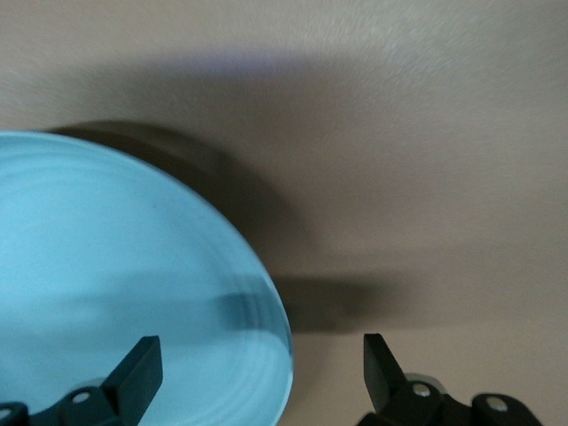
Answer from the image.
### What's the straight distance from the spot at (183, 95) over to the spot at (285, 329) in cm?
11.1 centimetres

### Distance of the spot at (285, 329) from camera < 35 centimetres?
Yes

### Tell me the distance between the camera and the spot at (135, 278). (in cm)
16.4 centimetres

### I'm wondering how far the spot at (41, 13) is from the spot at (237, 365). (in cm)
17.4 centimetres

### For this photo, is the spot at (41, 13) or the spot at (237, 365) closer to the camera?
The spot at (41, 13)

